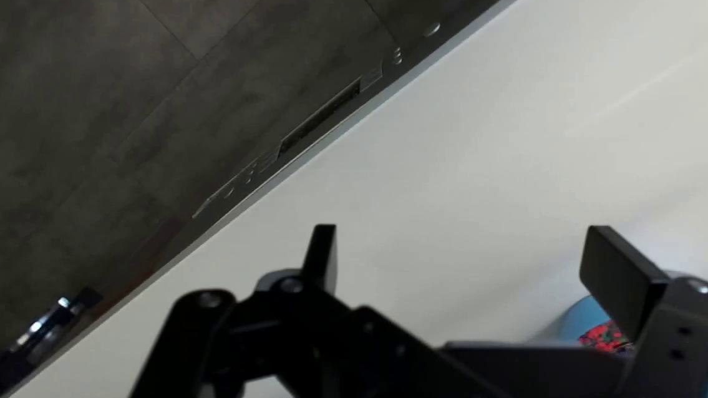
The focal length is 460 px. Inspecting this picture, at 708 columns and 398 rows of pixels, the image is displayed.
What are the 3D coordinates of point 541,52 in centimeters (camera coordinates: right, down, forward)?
(14.4, -11.2, 34.6)

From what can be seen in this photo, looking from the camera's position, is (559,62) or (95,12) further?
(95,12)

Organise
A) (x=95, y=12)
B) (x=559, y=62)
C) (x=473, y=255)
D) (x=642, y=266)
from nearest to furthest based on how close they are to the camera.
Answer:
1. (x=642, y=266)
2. (x=559, y=62)
3. (x=473, y=255)
4. (x=95, y=12)

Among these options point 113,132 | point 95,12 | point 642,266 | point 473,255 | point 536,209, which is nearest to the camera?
point 642,266

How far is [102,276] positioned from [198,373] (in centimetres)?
193.2

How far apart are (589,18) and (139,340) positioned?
580mm

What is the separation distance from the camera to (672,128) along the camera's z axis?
35.6cm

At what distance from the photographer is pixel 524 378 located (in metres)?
0.09

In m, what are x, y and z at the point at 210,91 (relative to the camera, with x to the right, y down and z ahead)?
(-0.416, -0.313, 1.349)

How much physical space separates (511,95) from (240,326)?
0.32m

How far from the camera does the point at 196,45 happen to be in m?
1.29

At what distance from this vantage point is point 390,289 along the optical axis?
473mm

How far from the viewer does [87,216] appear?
5.369 feet

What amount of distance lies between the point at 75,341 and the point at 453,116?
0.54m

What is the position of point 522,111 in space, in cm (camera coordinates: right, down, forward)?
(13.7, -7.1, 36.7)

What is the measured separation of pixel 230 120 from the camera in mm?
1381

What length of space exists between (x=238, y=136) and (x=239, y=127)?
3.2 centimetres

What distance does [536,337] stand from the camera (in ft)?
1.57

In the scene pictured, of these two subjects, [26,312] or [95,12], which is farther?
[26,312]

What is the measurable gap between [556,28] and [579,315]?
0.26 meters

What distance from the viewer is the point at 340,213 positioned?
438 mm

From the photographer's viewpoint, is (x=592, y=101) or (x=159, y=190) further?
(x=159, y=190)

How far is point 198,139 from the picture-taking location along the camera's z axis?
1428 mm
